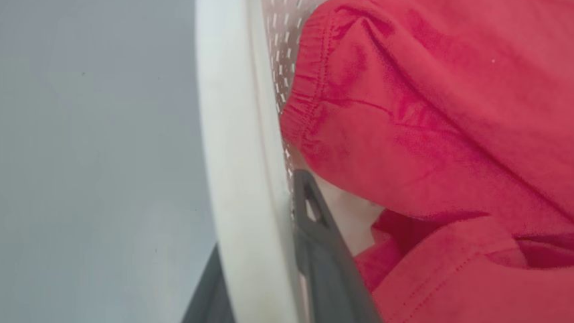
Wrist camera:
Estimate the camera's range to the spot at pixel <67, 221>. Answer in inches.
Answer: 7.9 in
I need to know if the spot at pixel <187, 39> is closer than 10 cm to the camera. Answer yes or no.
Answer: no
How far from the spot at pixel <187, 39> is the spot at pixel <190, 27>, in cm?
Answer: 0.9 cm
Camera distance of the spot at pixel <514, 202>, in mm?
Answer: 144 mm
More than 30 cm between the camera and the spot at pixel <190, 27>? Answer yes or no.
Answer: no
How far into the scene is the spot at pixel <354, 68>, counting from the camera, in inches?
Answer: 5.8 in
